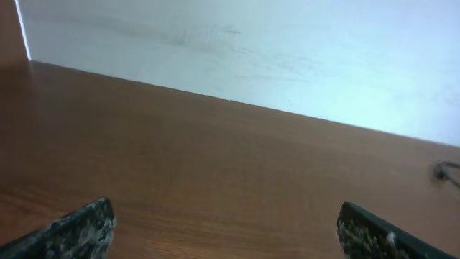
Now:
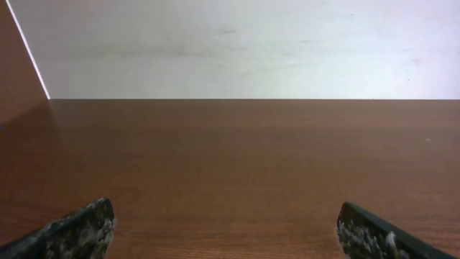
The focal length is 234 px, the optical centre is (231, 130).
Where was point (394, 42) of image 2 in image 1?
[383, 76]
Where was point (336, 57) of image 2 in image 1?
[328, 79]
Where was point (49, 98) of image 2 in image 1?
[30, 58]
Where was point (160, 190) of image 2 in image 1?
[137, 177]
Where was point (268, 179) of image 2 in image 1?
[246, 184]
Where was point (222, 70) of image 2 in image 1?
[219, 68]
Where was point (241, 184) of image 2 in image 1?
[220, 185]
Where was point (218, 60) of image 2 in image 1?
[217, 57]
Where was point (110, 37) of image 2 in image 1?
[111, 10]
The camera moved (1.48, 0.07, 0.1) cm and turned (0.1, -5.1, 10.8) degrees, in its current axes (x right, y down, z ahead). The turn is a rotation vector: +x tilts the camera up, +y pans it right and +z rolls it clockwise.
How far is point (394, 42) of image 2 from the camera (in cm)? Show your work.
Match in image 1: (383, 76)
Lens distortion: small
Corrected for the turn = (383, 76) rotated by (-0.1, 5.1, -10.8) degrees = (400, 42)
Shift in x = 400 - 394 = 6 px, too small to triangulate
Depth by eye: about 52.9 cm
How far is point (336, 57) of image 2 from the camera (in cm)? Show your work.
Match in image 1: (328, 79)
Lens distortion: small
Corrected for the turn = (328, 79) rotated by (-0.1, 5.1, -10.8) degrees = (341, 57)
Shift in x = 341 - 336 = 5 px, too small to triangulate
Depth by eye: about 55.4 cm
